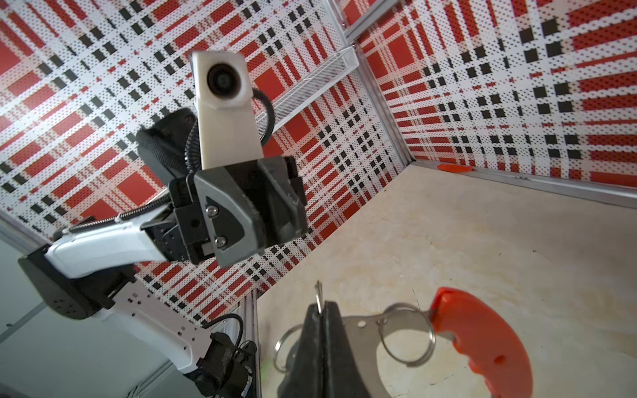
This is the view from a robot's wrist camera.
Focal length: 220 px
Prompt: distance from camera to the surface at x=214, y=356? Tell me briefly.
Response: About 44.4 centimeters.

Prompt: Compute the depth of the surface at x=61, y=235 in camera coordinates. Answer in a sentence.
Response: That's 30.7 centimeters.

Prompt: Determine whether the surface at x=199, y=19 is located at a distance greater than 140 centimeters from the camera.
Response: no

Prompt: What is the depth value of the surface at x=65, y=62? Tell me briefly.
Response: 53.9 centimeters, roughly.

